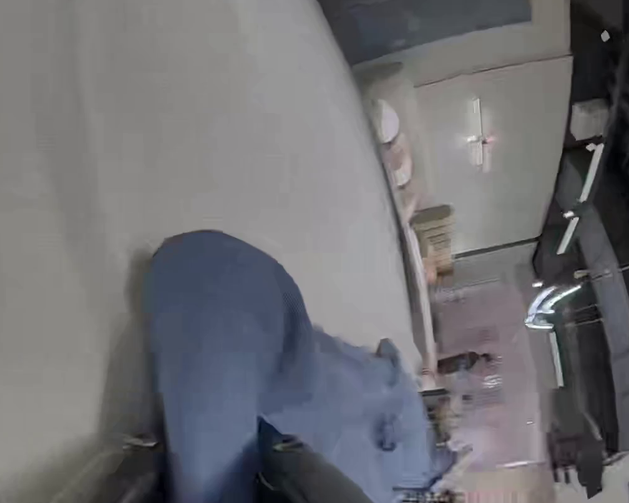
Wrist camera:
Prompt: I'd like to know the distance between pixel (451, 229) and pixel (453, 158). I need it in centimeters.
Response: It comes to 138.3 cm.

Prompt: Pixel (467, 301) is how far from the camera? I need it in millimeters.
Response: About 6797 mm.

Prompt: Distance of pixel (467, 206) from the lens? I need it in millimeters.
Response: The camera is 4805 mm from pixel (467, 206).

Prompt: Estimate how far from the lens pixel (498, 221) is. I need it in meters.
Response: About 5.131 m.

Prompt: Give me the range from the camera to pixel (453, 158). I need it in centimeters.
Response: About 400.3 cm from the camera.

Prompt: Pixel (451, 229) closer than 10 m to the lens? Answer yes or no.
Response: yes

